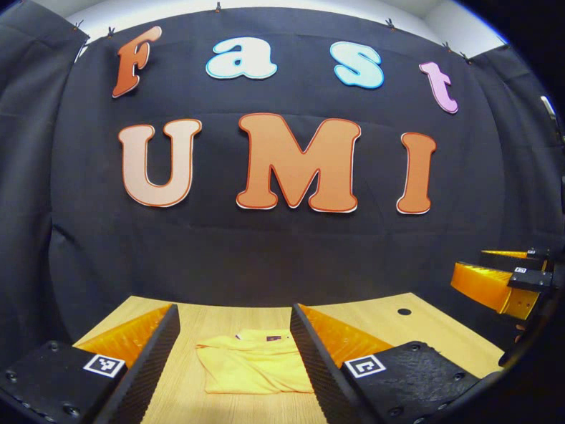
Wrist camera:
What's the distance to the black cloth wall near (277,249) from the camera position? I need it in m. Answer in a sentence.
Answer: Looking through the camera, the black cloth wall near (277,249) is about 0.72 m away.
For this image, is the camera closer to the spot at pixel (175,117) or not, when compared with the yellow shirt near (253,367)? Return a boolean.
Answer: false
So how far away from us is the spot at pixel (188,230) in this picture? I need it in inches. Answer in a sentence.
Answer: The spot at pixel (188,230) is at a depth of 26 in.
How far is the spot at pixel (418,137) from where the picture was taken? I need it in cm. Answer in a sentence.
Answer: The camera sees the spot at pixel (418,137) at a depth of 72 cm.
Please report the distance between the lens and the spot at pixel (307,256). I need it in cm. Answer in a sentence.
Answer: The range from the camera to the spot at pixel (307,256) is 74 cm.
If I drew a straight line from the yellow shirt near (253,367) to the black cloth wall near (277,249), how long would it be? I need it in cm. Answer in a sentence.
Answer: In the real scene, the yellow shirt near (253,367) and the black cloth wall near (277,249) are separated by 41 cm, point to point.
